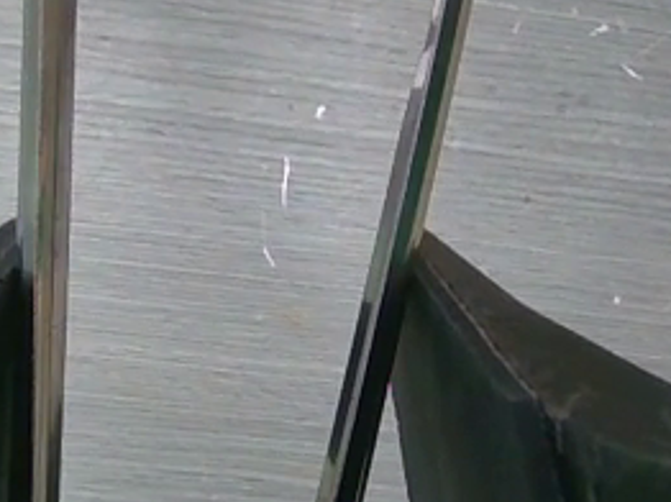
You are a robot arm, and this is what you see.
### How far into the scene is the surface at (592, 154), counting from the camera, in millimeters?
Around 325mm

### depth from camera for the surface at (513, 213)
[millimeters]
Around 330mm

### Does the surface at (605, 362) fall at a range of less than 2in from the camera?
No

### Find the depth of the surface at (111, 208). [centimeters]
Around 30.4cm

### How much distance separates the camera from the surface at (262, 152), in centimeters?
Around 30.4cm

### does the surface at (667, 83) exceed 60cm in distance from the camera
No

